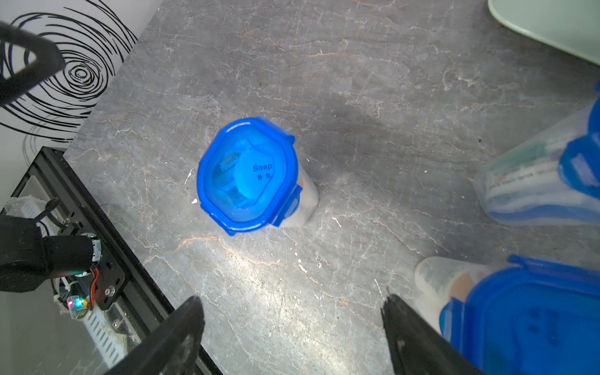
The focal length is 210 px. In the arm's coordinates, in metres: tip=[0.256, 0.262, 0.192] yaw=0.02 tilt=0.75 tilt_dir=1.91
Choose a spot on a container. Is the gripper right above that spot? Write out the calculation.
Container: pixel (538, 185)
Spot straight below the gripper: (336, 265)
Offset right in the image ≈ 0.161 m
Offset up in the image ≈ 0.067 m
Image right, in the arm's axes = (cos(yaw), sin(yaw)) = (cos(0.02), sin(0.02)) = (1.000, 0.020)
Image up, in the arm's axes = (-sin(yaw), cos(yaw)) = (-0.020, 1.000)
Move = offset right × image right + offset up × image up = 0.161 × (1.000, 0.020) + 0.067 × (-0.020, 1.000) = (0.160, 0.070) m
New position = tip + move = (0.256, 0.262) + (0.160, 0.070) = (0.416, 0.332) m
Length of the move = √(0.160² + 0.070²) = 0.175 m
Lined up (within 0.02 m)? 0.175 ≥ 0.02, so no
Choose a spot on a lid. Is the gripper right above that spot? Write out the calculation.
Lid: pixel (248, 189)
Spot straight below the gripper: (336, 265)
Offset right in the image ≈ -0.049 m
Offset up in the image ≈ 0.062 m
Image right, in the arm's axes = (cos(yaw), sin(yaw)) = (cos(0.02), sin(0.02)) = (1.000, 0.020)
Image up, in the arm's axes = (-sin(yaw), cos(yaw)) = (-0.020, 1.000)
Move = offset right × image right + offset up × image up = -0.049 × (1.000, 0.020) + 0.062 × (-0.020, 1.000) = (-0.050, 0.061) m
New position = tip + move = (0.256, 0.262) + (-0.050, 0.061) = (0.206, 0.323) m
Length of the move = √((-0.050)² + 0.061²) = 0.079 m
Lined up (within 0.02 m)? 0.079 ≥ 0.02, so no
